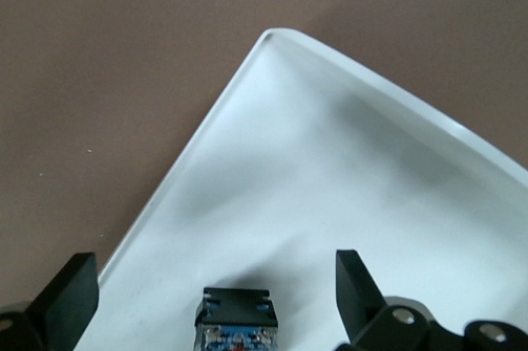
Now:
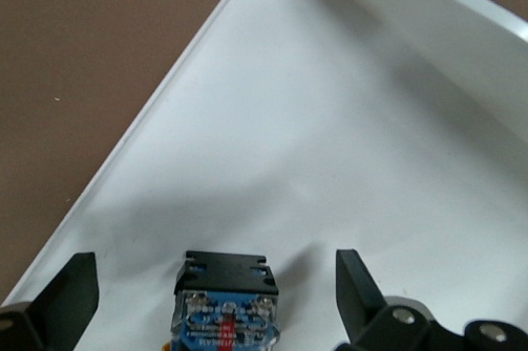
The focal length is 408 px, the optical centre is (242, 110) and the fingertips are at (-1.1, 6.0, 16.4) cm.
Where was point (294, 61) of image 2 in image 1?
[287, 134]
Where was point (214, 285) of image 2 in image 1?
[226, 320]
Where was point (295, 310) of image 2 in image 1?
[293, 336]
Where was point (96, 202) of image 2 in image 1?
[130, 250]
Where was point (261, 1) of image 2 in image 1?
[258, 86]
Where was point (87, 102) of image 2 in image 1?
[115, 152]
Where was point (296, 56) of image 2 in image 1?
[289, 129]
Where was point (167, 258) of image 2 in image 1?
[188, 294]
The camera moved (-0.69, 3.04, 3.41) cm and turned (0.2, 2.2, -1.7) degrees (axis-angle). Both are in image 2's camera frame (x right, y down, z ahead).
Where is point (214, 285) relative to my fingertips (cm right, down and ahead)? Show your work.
Same point in image 1: (226, 320)
Lens distortion: small
Corrected for the turn = (226, 320) rotated by (-0.2, -2.2, 1.7) degrees = (204, 322)
Disparity in y = 322 − 285 = 37 px
Pixels from centre = 322 − 110 = 212 px
Depth = (focal length × move down − pixels from centre × move ahead) ÷ disparity = (408 × 3.04 − 212 × 3.41) ÷ 37 = (1240.32 − 722.92) ÷ 37 = 517.4 ÷ 37 = 14.0 cm
Right of the camera = (x − centre x) × depth ÷ focal length = (214 − 242) × 14.0 ÷ 408 = -1.0 cm
Down from the camera = (y − centre y) × depth ÷ focal length = (285 − 110) × 14.0 ÷ 408 = 6.0 cm
Offset = (right, down, depth) − fingertips = (-1.0, 6.0, 14.0) − (-1.1, 6.0, 16.4) = (0.1, 0.0, -2.4) cm
Between the fingers? yes
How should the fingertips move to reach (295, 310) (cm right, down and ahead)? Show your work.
Same point in image 1: (293, 336)
Lens distortion: small
Corrected for the turn = (293, 336) rotated by (-0.2, -2.2, 1.7) degrees = (271, 338)
Disparity in y = 338 − 310 = 28 px
Pixels from centre = 338 − 110 = 228 px
Depth = (focal length × move down − pixels from centre × move ahead) ÷ disparity = (408 × 3.04 − 228 × 3.41) ÷ 28 = (1240.32 − 777.48) ÷ 28 = 462.84 ÷ 28 = 16.5 cm
Right of the camera = (x − centre x) × depth ÷ focal length = (295 − 242) × 16.5 ÷ 408 = 2.1 cm
Down from the camera = (y − centre y) × depth ÷ focal length = (310 − 110) × 16.5 ÷ 408 = 8.1 cm
Offset = (right, down, depth) − fingertips = (2.1, 8.1, 16.5) − (-1.1, 6.0, 16.4) = (3.2, 2.1, 0.1) cm
Between the fingers? no
